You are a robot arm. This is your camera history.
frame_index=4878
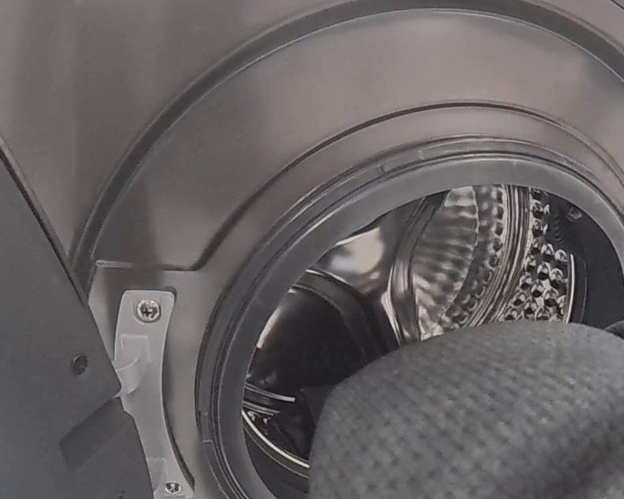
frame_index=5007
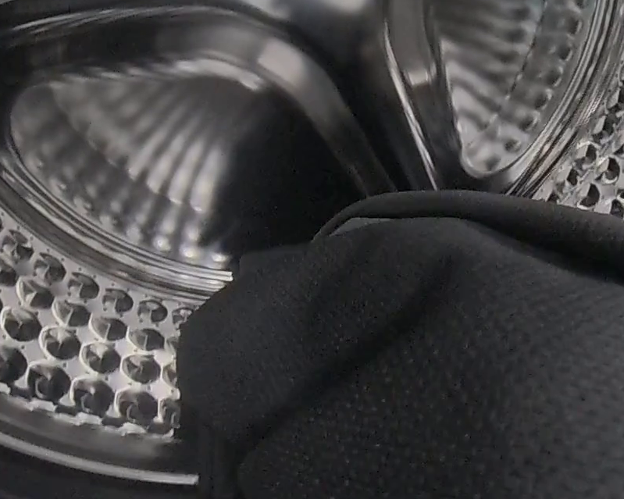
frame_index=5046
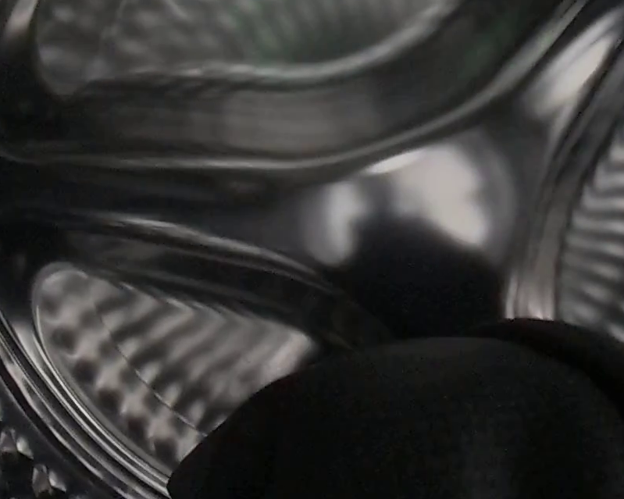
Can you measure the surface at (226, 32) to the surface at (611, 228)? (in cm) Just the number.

21.3

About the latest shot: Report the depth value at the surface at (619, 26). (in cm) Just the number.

15.8

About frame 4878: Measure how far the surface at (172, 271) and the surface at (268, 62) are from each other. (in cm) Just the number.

9.6

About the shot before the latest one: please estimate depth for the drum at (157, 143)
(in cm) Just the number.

28.5

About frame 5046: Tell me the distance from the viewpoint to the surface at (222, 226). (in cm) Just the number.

18.3

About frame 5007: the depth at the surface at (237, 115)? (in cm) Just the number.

27.7

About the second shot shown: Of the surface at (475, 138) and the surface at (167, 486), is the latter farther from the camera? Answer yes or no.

No

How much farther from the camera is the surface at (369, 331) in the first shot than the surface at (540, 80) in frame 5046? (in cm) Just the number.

38.1

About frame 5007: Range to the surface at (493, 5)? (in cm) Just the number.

25.9

